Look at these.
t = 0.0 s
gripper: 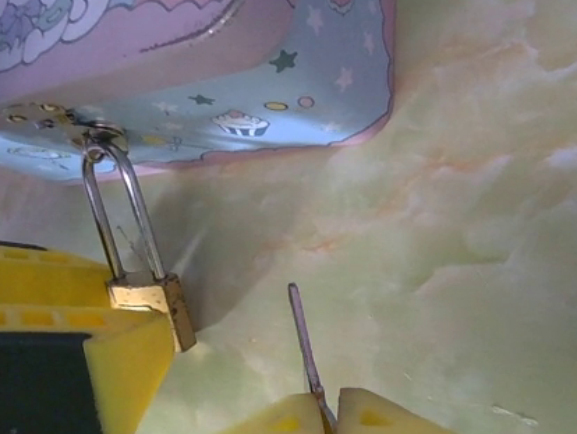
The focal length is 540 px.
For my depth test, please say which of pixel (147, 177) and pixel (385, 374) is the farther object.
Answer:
pixel (147, 177)
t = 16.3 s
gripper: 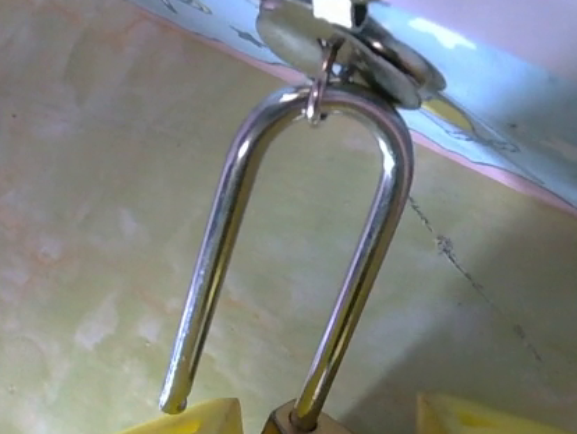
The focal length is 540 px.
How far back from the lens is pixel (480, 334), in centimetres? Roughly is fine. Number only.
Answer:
9
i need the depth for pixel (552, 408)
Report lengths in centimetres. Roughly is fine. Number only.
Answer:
9
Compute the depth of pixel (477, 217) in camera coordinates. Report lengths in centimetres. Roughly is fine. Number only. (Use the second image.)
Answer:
10
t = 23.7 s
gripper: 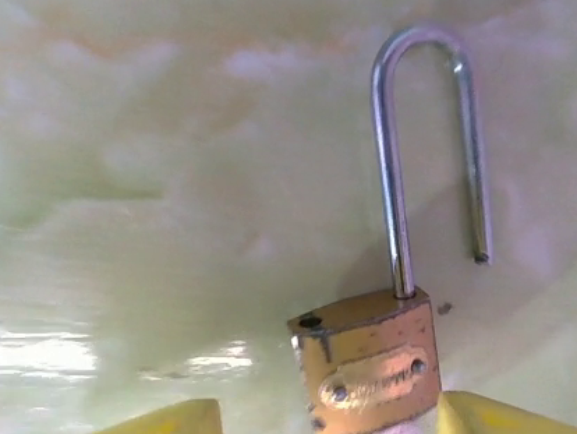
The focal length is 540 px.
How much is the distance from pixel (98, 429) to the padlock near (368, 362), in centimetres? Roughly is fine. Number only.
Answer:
6
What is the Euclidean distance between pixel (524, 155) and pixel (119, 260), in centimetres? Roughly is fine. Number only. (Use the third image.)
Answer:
9
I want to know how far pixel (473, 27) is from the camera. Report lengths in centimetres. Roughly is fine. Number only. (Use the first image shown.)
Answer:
16
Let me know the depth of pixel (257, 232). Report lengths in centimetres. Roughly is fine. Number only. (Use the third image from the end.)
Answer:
19
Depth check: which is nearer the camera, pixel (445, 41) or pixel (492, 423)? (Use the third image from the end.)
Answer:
pixel (492, 423)
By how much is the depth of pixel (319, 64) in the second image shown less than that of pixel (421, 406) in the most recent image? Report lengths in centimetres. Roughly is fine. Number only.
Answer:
5
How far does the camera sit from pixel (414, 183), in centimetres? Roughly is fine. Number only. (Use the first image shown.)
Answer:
16
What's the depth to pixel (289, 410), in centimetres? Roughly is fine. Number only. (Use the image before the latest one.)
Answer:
9
